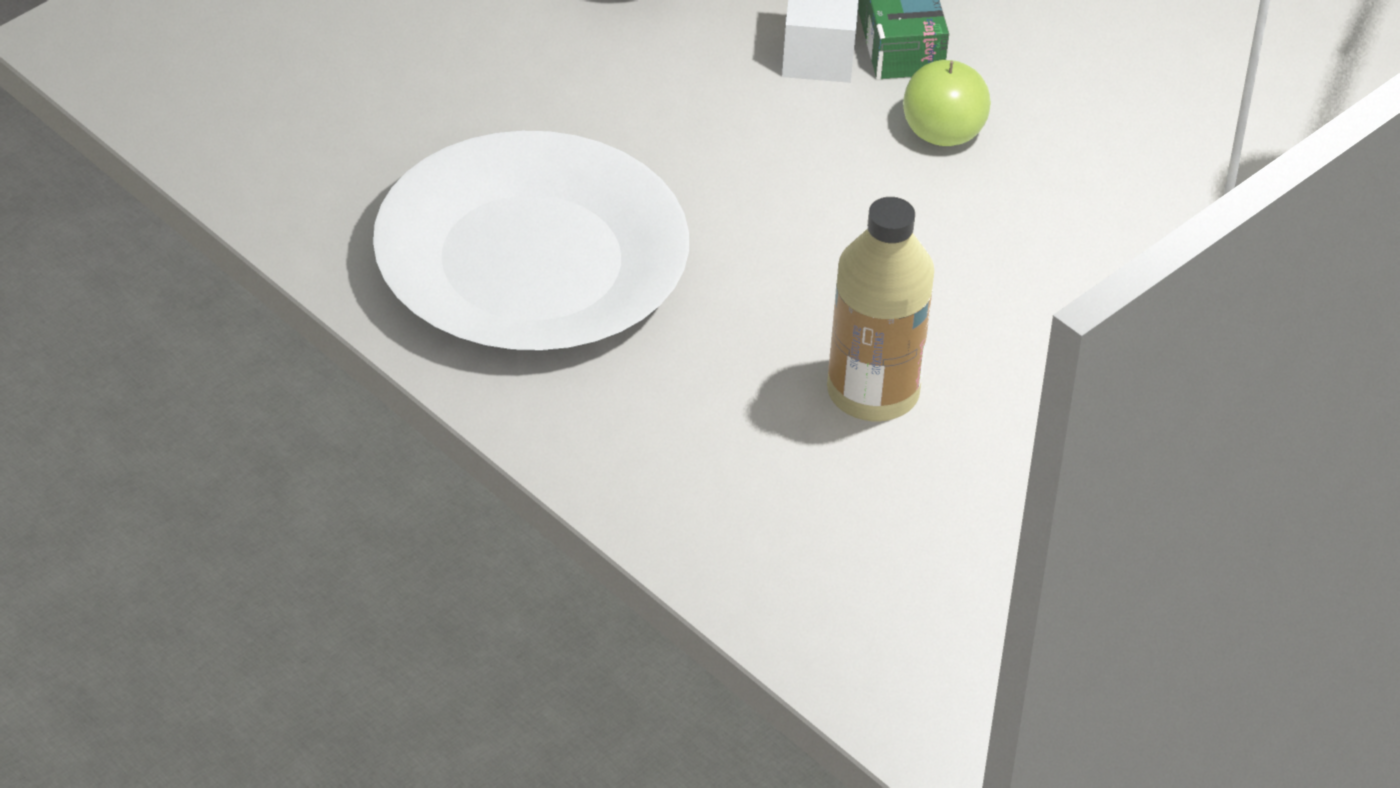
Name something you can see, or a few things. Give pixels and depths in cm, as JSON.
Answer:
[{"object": "bottle", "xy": [881, 316], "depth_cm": 251.1}]

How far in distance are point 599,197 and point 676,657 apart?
928mm

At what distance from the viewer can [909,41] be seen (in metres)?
2.795

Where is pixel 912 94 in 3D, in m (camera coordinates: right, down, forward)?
(0.150, -0.211, 2.744)

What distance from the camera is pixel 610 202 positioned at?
2.705 meters

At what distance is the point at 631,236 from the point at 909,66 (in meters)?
0.269

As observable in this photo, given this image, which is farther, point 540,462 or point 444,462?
point 444,462

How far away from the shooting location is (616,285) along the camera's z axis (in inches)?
104.47

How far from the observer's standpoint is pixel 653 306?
2616 mm

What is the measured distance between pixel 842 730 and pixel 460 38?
68.6 centimetres

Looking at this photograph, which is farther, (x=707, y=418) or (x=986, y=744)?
(x=707, y=418)

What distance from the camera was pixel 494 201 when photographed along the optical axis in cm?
270.8

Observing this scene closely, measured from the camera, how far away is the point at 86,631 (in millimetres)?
3548

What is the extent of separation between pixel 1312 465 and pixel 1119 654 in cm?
16.9

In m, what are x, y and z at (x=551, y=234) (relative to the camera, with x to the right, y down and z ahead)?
(-0.102, -0.110, 2.687)

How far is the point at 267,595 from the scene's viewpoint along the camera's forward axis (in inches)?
141.19

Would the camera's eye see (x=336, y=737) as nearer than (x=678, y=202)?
No

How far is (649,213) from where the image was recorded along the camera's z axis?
269.0 centimetres
